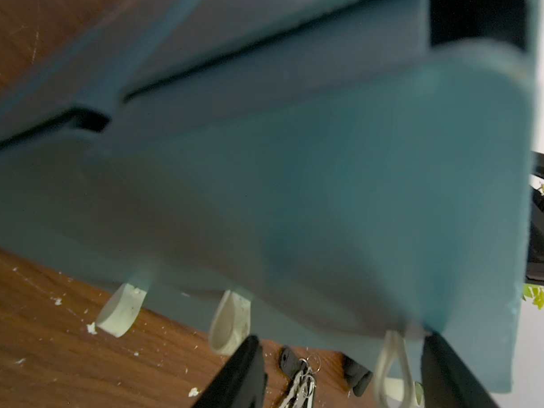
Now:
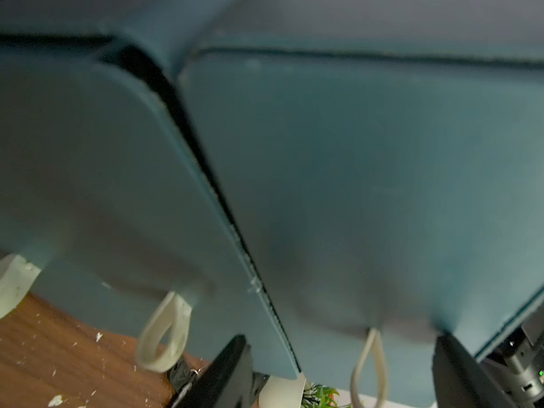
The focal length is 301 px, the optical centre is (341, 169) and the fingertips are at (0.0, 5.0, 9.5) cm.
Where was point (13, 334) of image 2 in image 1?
[149, 344]
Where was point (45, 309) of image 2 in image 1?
[167, 323]
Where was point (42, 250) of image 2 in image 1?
[142, 277]
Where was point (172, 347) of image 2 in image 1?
[236, 334]
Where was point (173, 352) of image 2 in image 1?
[239, 339]
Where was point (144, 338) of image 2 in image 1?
[213, 329]
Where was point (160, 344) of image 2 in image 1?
[229, 333]
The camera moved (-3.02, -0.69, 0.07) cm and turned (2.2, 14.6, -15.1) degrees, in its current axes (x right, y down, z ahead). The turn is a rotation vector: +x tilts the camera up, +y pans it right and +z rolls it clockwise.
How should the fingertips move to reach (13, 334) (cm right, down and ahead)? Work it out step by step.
Same point in image 1: (149, 344)
Lens distortion: small, but non-square pixels can throw off triangulation
Depth by eye ~ 16.0 cm
Right of the camera ~ -17.6 cm
Down from the camera ~ 8.2 cm
From the fingertips = (right, down, depth) - fingertips = (-17.6, 8.2, 16.0) - (0.0, 5.0, 9.5) = (-17.6, 3.2, 6.5) cm
Between the fingers? no
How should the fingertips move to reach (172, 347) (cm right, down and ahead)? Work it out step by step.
Same point in image 1: (236, 334)
Lens distortion: small
Corrected for the turn = (236, 334) rotated by (-2.2, -14.6, 15.1) degrees = (85, 327)
Disparity in x = 85 - 172 = -87 px
Pixels from centre = 85 - 341 = -256 px
Depth = (focal length * move right - pixels from centre * move ahead) / disparity = (301 * (-3.02) - (-256) * 0.07) / (-87) = (-909.02 - (-17.92)) / (-87) = -891.1 / (-87) = 10.2 cm
Right of the camera ~ -5.7 cm
Down from the camera ~ 5.6 cm
From the fingertips = (right, down, depth) - fingertips = (-5.7, 5.6, 10.2) - (0.0, 5.0, 9.5) = (-5.7, 0.6, 0.7) cm
Between the fingers? no
